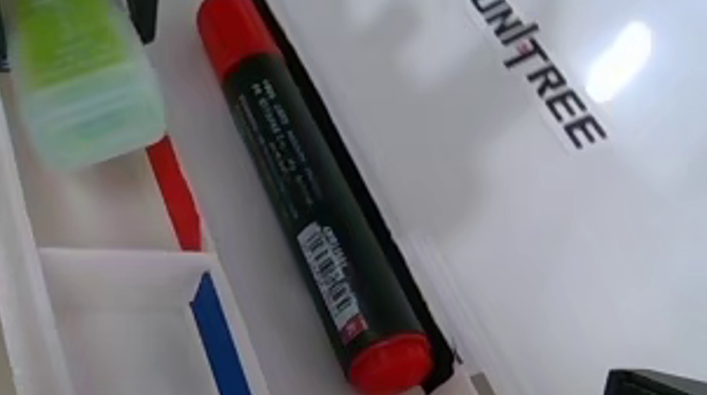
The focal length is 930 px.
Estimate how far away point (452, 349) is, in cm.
20.5
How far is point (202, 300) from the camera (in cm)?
21.5
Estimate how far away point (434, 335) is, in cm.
20.2
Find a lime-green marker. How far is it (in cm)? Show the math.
Position in the image: (85, 78)
Edge pixels: (8, 34), (115, 1)
Span in pixels = √((115 − 8)² + (34 − 1)²) = 112 px
True span ≈ 2.3 cm
Depth = focal length × true span ÷ span in pixels = 930 × 2.3 ÷ 112 = 19.1 cm
